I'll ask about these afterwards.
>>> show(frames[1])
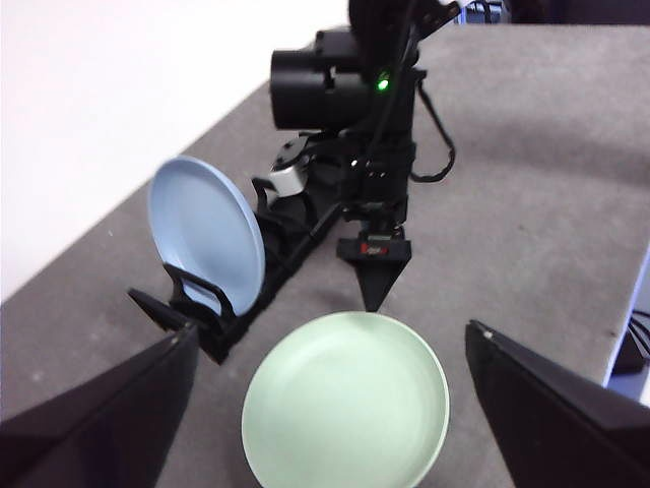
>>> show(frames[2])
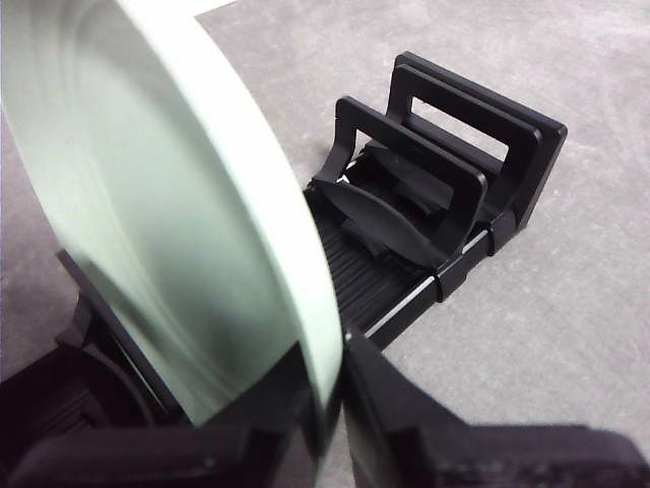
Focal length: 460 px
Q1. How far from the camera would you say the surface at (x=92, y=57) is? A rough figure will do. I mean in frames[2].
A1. Relative to the camera, the surface at (x=92, y=57) sits at a depth of 14 cm.

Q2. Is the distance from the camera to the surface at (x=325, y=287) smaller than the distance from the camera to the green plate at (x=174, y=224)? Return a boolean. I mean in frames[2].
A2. true

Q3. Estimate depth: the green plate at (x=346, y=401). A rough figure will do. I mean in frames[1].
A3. The estimated depth of the green plate at (x=346, y=401) from the camera is 46 cm.

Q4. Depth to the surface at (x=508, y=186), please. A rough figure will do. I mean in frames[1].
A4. The surface at (x=508, y=186) appears at a camera distance of 61 cm.

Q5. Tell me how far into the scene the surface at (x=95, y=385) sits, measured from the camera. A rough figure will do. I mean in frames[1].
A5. The range from the camera to the surface at (x=95, y=385) is 9 cm.

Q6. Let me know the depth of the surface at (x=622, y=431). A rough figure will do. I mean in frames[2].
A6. The scene depth at the surface at (x=622, y=431) is 22 cm.

